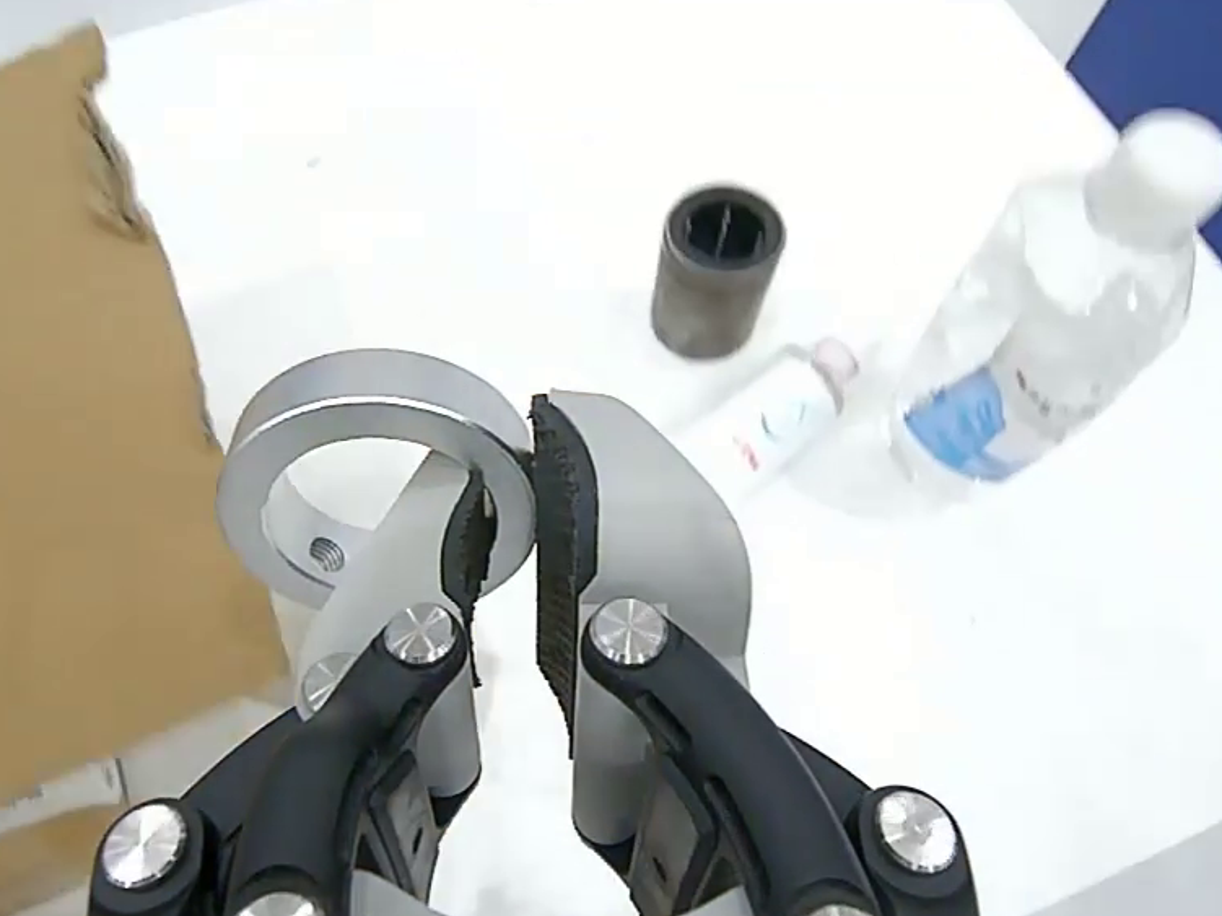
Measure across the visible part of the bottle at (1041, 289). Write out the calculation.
Actual span ≈ 6.5 cm
Endpoints: (981, 249), (1148, 362)
Span in pixels = √((1148 − 981)² + (362 − 249)²) = 202 px
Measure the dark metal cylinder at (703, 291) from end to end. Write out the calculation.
Actual span ≈ 8.1 cm
Endpoints: (680, 353), (741, 190)
Span in pixels = √((741 − 680)² + (353 − 190)²) = 174 px
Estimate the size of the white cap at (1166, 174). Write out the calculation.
Actual span ≈ 3.9 cm
Endpoints: (1117, 239), (1208, 121)
Span in pixels = √((1208 − 1117)² + (239 − 121)²) = 149 px
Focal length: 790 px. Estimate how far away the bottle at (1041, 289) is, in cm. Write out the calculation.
Depth = focal length × actual span ÷ span in pixels = 790 × 6.5 ÷ 202 = 25.4 cm
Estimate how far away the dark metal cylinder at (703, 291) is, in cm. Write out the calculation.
Depth = focal length × actual span ÷ span in pixels = 790 × 8.1 ÷ 174 = 36.8 cm
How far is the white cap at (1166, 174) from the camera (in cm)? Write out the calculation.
Depth = focal length × actual span ÷ span in pixels = 790 × 3.9 ÷ 149 = 20.7 cm
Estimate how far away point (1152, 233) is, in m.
0.217
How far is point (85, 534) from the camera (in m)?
0.195
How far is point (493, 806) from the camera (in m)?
0.311
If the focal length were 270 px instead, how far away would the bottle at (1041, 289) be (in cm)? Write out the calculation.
Depth = focal length × actual span ÷ span in pixels = 270 × 6.5 ÷ 202 = 8.7 cm
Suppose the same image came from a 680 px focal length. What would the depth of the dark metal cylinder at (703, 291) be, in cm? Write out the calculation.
Depth = focal length × actual span ÷ span in pixels = 680 × 8.1 ÷ 174 = 31.7 cm
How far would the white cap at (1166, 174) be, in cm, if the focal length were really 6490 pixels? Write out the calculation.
Depth = focal length × actual span ÷ span in pixels = 6490 × 3.9 ÷ 149 = 169.9 cm
